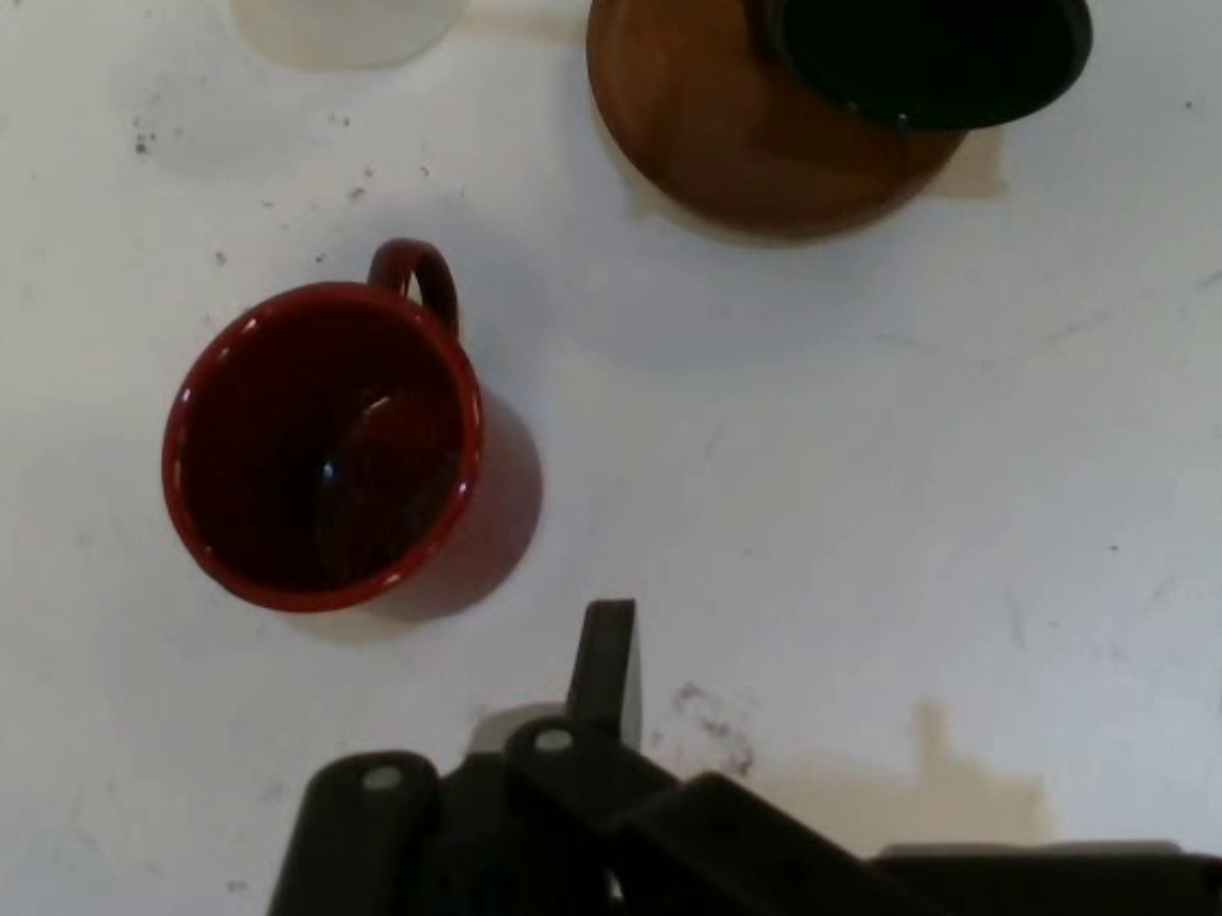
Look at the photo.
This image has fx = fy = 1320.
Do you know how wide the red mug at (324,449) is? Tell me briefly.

To grasp the red mug at (324,449), the gripper must open about 104 millimeters.

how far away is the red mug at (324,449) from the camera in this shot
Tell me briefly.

Relative to the camera, the red mug at (324,449) sits at a depth of 480 millimeters.

